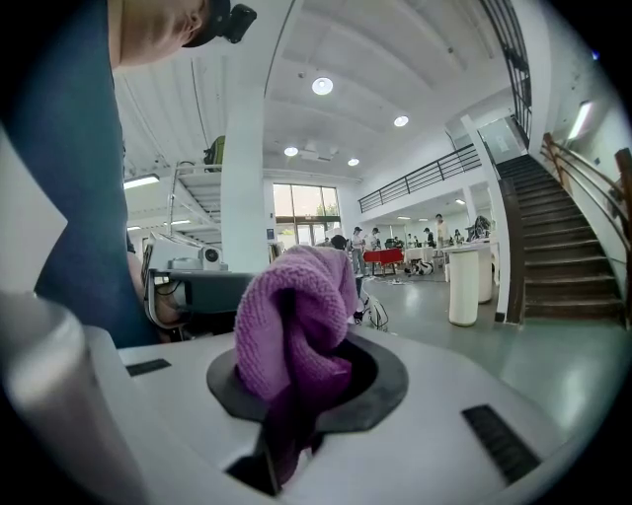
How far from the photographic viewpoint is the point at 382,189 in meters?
6.544

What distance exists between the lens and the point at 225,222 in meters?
0.751

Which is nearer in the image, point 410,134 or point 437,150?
point 437,150

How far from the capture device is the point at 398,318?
5.132 ft

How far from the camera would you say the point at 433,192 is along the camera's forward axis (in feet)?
14.861

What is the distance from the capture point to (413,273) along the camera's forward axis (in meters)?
3.734

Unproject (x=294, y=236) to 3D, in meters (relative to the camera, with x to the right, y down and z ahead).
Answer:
(-0.890, -0.589, 6.818)

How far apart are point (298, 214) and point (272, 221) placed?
4.338 feet

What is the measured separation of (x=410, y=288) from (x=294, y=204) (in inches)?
233.34

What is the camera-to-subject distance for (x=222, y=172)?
76.1 cm

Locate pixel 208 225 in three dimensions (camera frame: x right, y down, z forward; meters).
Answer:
(-0.773, -0.174, 0.961)

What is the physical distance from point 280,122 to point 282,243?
470.9cm

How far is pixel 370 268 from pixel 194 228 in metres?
4.527

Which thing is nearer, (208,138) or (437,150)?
(208,138)

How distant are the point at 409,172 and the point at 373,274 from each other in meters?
4.665

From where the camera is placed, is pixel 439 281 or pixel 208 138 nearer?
pixel 208 138

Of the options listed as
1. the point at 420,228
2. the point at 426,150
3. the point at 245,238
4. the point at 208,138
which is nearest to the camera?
the point at 245,238

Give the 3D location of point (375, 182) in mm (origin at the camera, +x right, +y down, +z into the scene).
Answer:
(3123, -3351, 6893)

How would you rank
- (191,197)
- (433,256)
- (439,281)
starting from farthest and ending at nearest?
(433,256) → (439,281) → (191,197)

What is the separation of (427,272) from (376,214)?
172.64 inches

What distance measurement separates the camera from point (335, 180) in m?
7.403

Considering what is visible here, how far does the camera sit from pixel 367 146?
564.5 centimetres

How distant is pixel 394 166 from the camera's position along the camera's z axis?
581.4 cm
